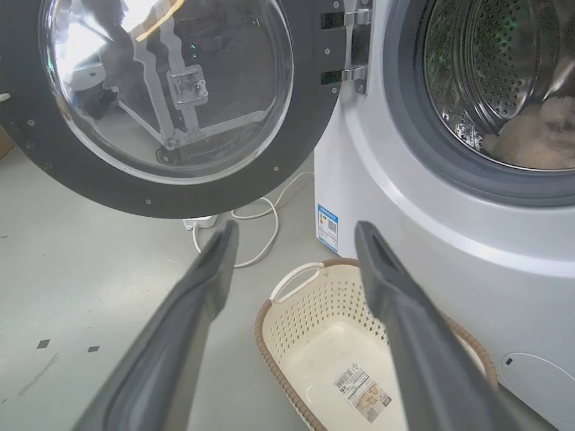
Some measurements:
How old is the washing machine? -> I can't tell its age from the photo.
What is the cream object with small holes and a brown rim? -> It is a laundry basket.
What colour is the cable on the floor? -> The cable is white.
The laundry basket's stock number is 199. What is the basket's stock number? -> The basket's stock number is 199.
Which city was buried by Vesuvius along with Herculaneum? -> Pompeii
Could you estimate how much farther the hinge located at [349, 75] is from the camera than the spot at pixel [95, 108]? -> 9.9 cm
